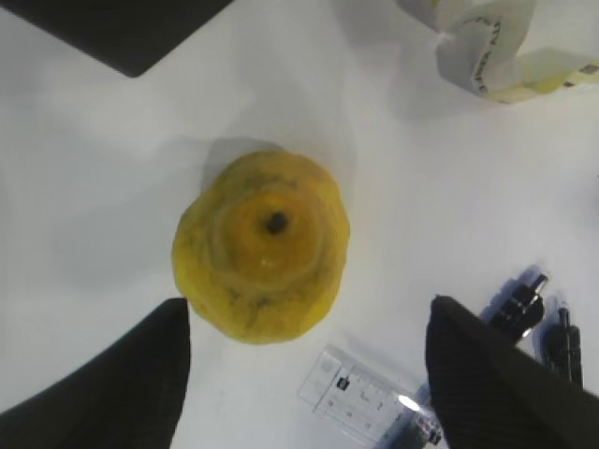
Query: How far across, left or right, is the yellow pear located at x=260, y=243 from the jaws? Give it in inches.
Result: Left by 0.5in
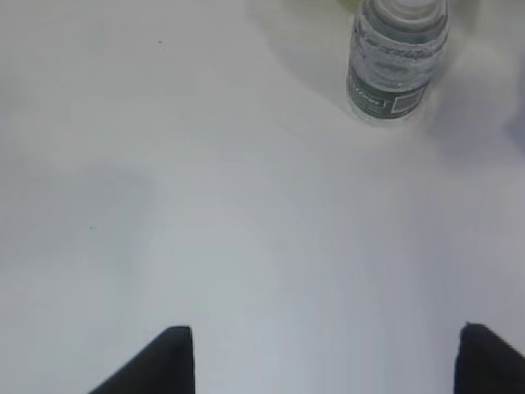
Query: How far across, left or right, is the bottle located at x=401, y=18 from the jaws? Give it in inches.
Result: Right by 1.7in
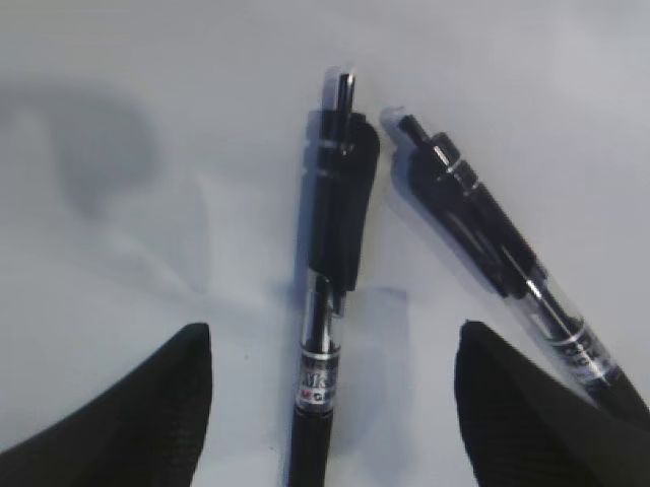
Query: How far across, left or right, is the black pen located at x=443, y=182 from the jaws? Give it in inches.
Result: Right by 1.1in
